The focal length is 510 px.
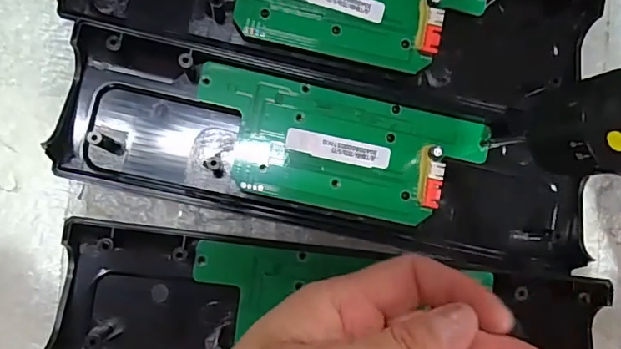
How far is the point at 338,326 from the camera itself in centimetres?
17.1

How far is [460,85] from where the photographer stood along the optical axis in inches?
10.02

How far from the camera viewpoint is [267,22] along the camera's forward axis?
237 mm

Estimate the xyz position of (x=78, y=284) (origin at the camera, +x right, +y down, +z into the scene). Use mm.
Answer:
(-103, 48, 225)

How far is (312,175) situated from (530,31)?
0.440 ft

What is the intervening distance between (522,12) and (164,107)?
183 millimetres

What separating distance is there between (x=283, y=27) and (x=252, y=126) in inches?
1.93

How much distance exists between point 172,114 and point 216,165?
31 mm

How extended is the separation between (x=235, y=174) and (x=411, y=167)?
8.2 centimetres

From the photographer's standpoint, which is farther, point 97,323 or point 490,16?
point 490,16

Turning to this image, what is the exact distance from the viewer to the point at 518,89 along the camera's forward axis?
0.836ft

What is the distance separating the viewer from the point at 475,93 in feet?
0.834

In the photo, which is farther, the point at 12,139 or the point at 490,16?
the point at 490,16

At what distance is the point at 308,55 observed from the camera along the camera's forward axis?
0.241 meters

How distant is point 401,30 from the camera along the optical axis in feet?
0.798

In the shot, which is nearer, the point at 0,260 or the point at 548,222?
the point at 0,260

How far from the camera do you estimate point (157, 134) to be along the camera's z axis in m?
0.234

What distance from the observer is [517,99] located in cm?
25.4

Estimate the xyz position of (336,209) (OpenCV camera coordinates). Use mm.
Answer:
(12, 16, 239)

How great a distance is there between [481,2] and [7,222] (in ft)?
0.800

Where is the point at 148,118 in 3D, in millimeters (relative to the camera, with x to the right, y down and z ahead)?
(-74, -26, 234)
